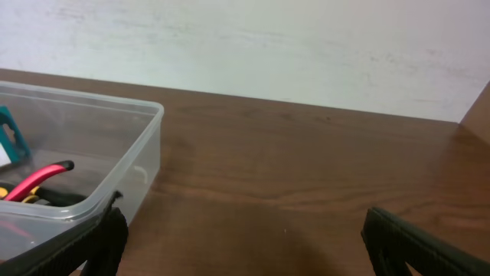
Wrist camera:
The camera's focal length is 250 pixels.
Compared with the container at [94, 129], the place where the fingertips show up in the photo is lower.
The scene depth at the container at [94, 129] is 0.338 metres.
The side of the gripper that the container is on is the left.
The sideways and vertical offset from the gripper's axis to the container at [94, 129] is 0.205 metres to the left and 0.061 metres down.
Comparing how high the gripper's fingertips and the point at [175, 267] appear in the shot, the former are higher.
